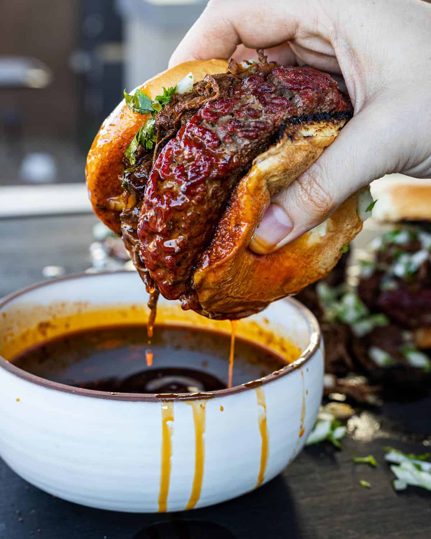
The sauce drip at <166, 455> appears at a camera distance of 35.1cm.
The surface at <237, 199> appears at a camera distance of 34.7cm.
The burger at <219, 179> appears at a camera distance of 34.3cm.
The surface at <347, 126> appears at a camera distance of 38.1cm.
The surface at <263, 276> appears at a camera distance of 37.8cm.
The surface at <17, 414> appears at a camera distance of 35.7cm.
